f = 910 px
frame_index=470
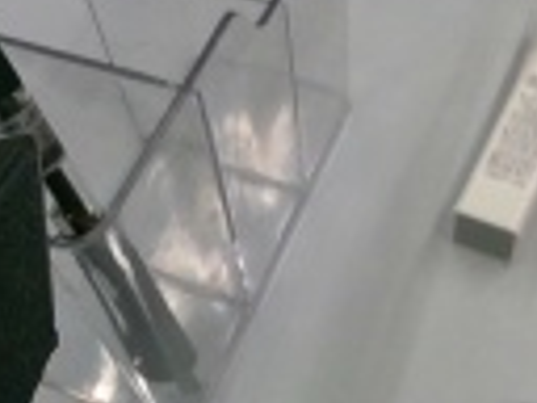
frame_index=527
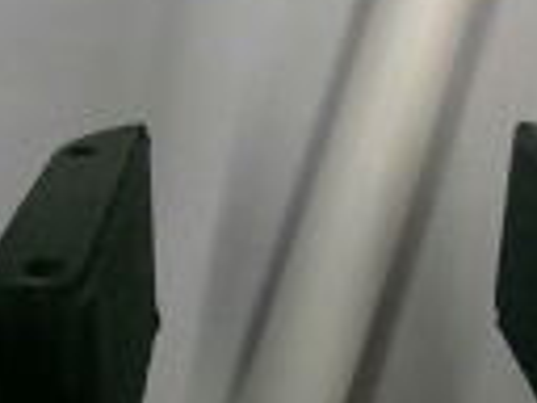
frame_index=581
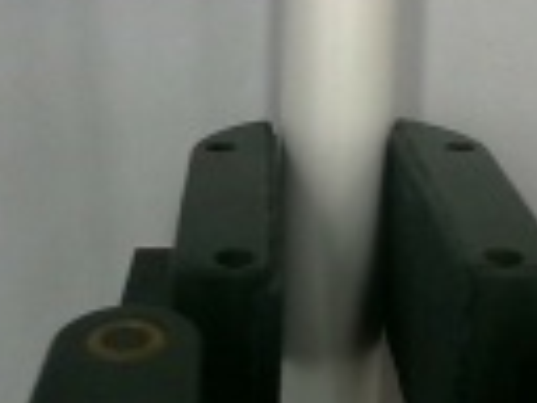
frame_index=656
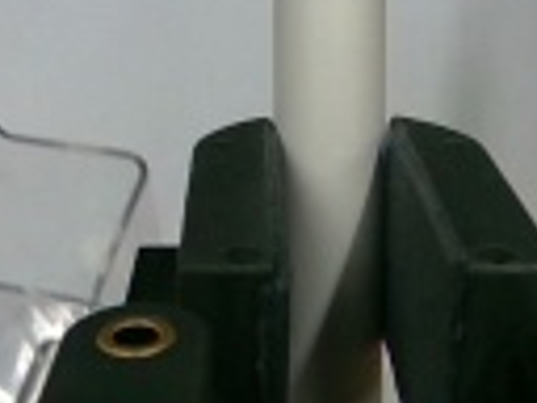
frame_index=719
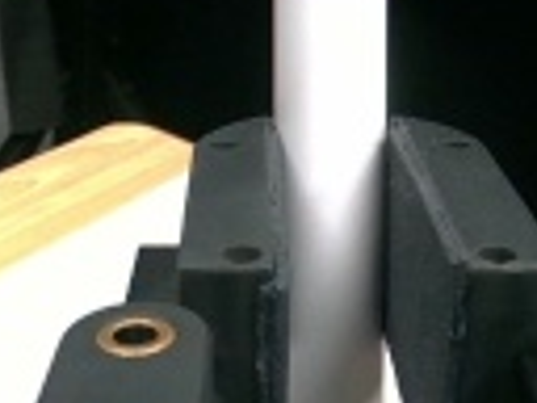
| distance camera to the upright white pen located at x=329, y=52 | 109mm |
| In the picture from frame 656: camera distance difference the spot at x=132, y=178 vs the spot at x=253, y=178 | 148mm |
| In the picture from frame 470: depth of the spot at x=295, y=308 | 264mm |
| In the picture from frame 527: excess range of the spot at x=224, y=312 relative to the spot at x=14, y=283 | 53mm |
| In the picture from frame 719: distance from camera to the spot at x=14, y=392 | 356mm |
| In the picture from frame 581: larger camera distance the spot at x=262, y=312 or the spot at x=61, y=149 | the spot at x=61, y=149 |
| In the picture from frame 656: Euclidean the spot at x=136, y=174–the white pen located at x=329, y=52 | 148mm |
